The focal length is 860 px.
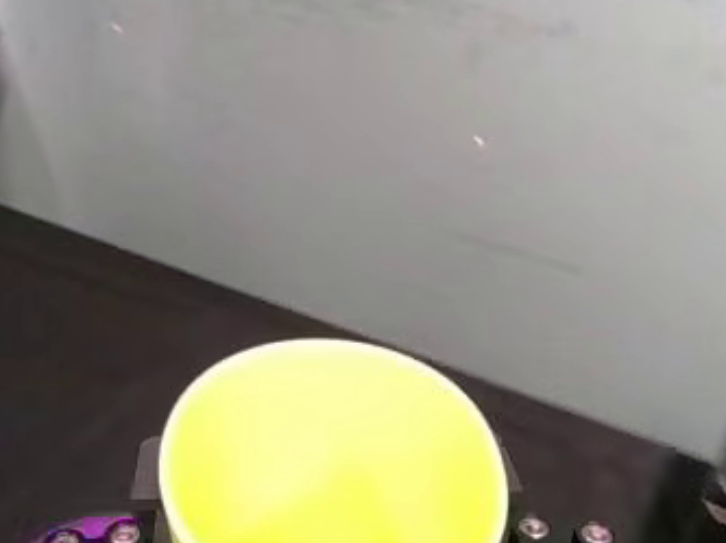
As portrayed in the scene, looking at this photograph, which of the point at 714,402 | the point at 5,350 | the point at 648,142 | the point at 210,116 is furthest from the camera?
the point at 210,116

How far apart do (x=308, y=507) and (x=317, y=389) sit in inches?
1.10

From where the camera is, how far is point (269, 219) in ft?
2.83

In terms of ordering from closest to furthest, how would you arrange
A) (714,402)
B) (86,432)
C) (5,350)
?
(86,432) < (5,350) < (714,402)

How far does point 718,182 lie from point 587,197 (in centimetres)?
9.4

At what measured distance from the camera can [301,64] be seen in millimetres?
777

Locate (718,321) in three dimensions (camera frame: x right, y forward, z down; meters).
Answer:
(0.269, 0.687, 0.039)

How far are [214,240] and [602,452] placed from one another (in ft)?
1.83

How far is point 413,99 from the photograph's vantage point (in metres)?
0.74

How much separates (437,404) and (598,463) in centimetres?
29.5

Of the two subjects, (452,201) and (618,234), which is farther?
(452,201)

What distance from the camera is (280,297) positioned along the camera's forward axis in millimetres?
898

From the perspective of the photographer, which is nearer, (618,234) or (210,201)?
(618,234)

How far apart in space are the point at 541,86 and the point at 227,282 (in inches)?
15.90

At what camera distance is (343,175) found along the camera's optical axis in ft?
2.63

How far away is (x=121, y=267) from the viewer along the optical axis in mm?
567

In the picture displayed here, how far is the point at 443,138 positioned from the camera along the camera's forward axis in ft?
2.42

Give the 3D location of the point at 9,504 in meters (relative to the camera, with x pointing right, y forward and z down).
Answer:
(-0.158, 0.368, 0.105)

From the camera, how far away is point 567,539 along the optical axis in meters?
0.16

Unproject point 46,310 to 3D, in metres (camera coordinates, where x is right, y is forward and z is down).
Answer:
(-0.195, 0.511, 0.024)

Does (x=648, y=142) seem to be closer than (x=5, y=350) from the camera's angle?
No

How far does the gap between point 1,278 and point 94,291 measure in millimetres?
65

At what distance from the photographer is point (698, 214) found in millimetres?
663
